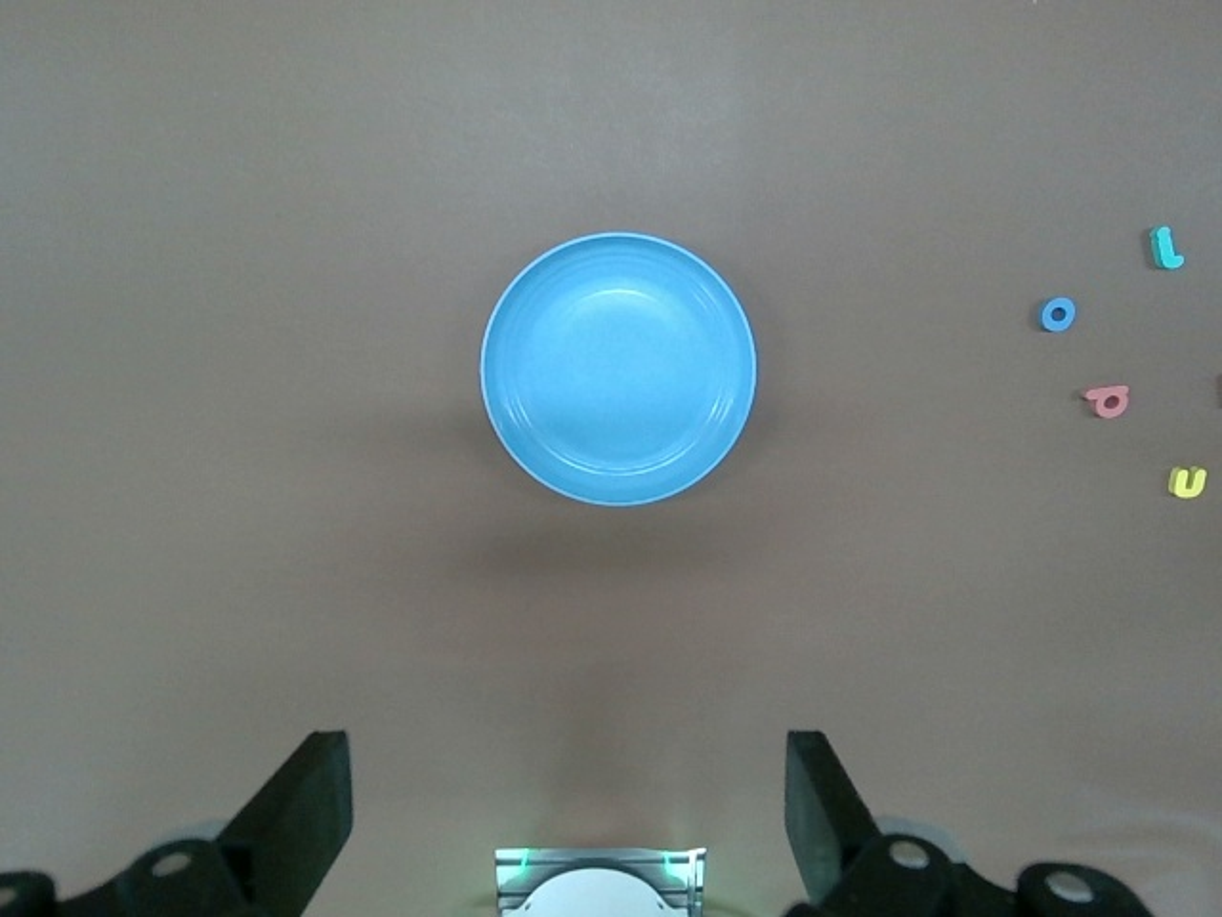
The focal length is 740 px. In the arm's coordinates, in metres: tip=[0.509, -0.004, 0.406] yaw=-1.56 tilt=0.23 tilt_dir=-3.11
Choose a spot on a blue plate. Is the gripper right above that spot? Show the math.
Blue plate: at (617, 363)
Going straight down, the gripper lands at: (599, 380)
Offset right in the image ~ 0.014 m
Offset up in the image ~ 0.012 m
Image right, in the arm's axes = (cos(yaw), sin(yaw)) = (cos(-1.56), sin(-1.56)) = (0.011, -1.000)
Image up, in the arm's axes = (-sin(yaw), cos(yaw)) = (1.000, 0.011)
Move = offset right * image right + offset up * image up = 0.014 * (0.011, -1.000) + 0.012 * (1.000, 0.011) = (0.012, -0.014) m
Goal = tip + move = (0.509, -0.004) + (0.012, -0.014) = (0.521, -0.018) m
Length of the move = sqrt(0.012**2 + (-0.014)**2) = 0.018 m
Lined up (within 0.02 m)? 0.018 < 0.02, so yes
